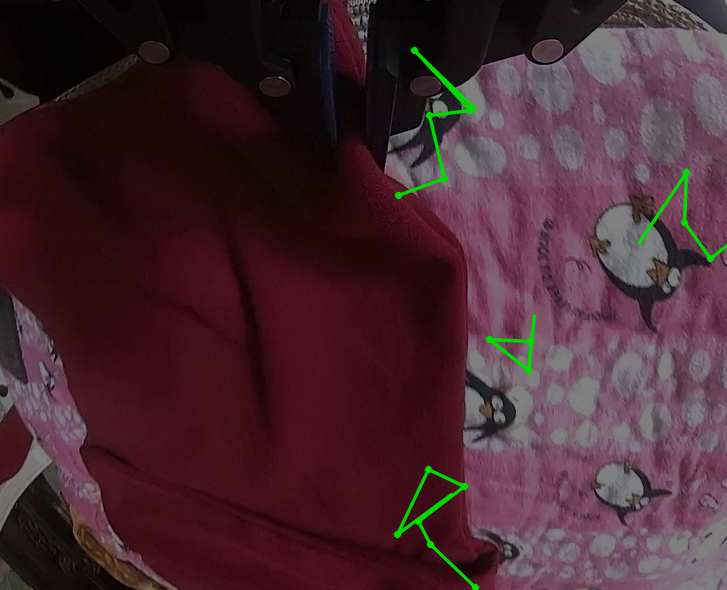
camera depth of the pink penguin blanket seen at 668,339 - 13.7 centimeters
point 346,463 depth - 21.6 centimeters
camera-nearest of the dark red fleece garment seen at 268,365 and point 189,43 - point 189,43
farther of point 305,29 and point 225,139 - point 225,139
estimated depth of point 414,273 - 15.8 centimeters
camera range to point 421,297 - 16.3 centimeters
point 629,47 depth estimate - 9.9 centimeters
